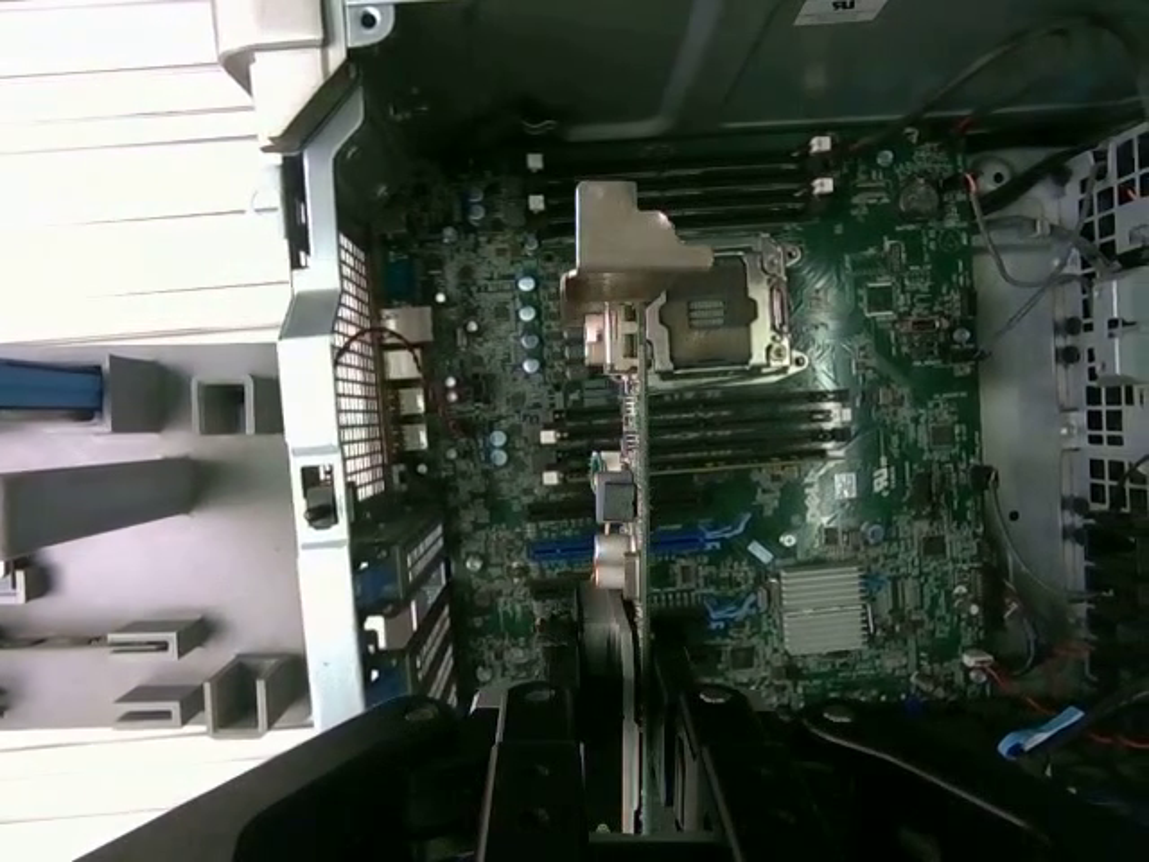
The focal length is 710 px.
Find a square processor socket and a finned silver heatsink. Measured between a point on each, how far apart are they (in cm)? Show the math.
Square processor socket: at (719, 322), depth ≈ 36.1 cm
Finned silver heatsink: at (826, 611), depth ≈ 36.5 cm
Offset in the image plane ≈ 16.0 cm
Depth offset = 36.5 − 36.1 = 0.4 cm
Distance = √(offset in the image plane² + depth offset²) = √(16.0² + 0.4²) = 16.0 cm
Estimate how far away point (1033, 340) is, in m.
0.381
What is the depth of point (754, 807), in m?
0.077
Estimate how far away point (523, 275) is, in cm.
36.1
